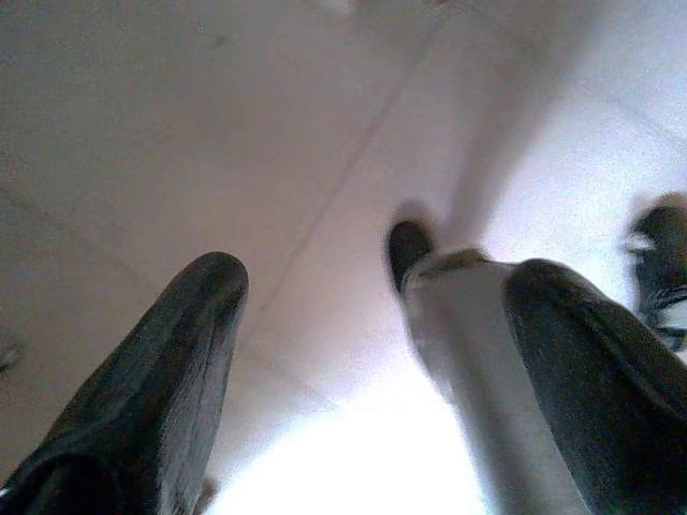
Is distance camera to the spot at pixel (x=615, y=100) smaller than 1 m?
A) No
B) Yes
B

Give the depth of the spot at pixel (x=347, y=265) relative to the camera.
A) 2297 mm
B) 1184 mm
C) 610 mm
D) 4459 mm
C

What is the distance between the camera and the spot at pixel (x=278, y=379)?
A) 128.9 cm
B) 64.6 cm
B

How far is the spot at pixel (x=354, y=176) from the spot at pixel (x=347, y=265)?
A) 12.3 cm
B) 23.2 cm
A

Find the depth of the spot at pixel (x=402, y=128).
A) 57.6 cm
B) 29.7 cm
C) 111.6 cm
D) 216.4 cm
A

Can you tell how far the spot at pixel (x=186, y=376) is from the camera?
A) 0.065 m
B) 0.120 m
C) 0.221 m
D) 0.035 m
A

